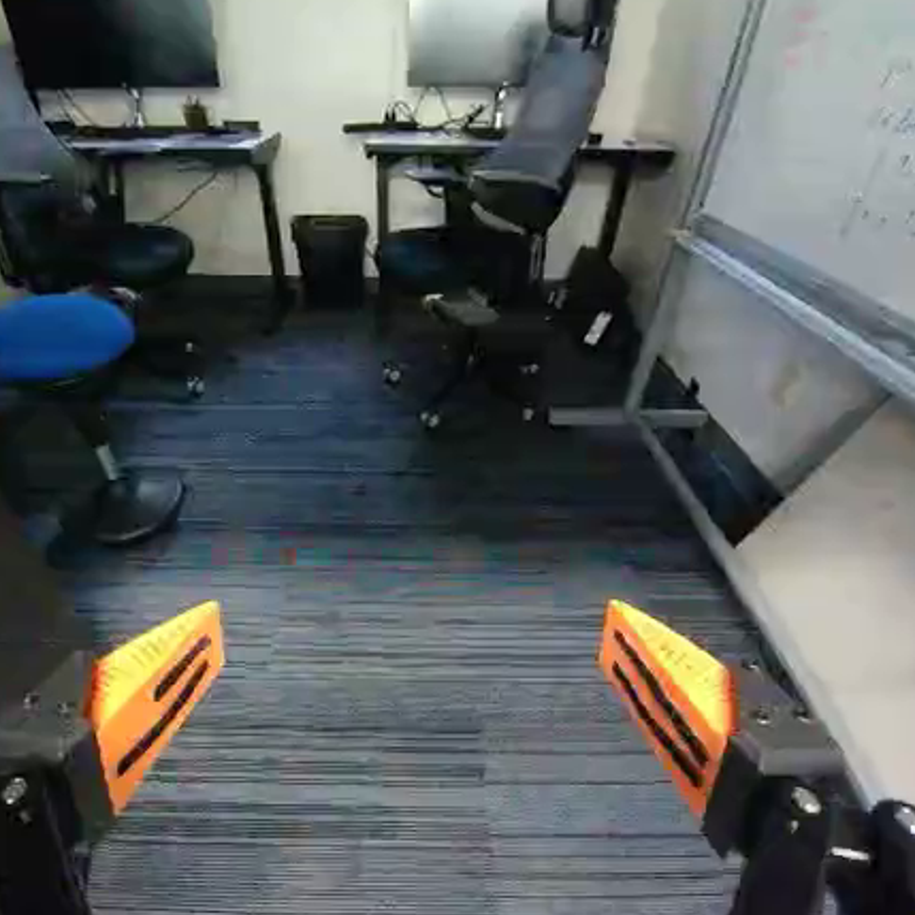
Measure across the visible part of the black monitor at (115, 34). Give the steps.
True size ~ 78.7 cm
Opposite edges: (13, 39), (212, 31)
Apparent size = sqrt((212 - 13)**2 + (39 - 31)**2) = 199 px
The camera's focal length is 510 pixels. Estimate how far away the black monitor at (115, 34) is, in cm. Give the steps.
Distance from the camera = focal length * true size / apparent size = 510 * 78.7 / 199 = 201.7 cm
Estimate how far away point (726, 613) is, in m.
1.22
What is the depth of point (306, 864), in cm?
82.6
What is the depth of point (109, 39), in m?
1.97
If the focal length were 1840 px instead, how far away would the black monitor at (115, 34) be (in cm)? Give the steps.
Distance from the camera = focal length * true size / apparent size = 1840 * 78.7 / 199 = 727.7 cm
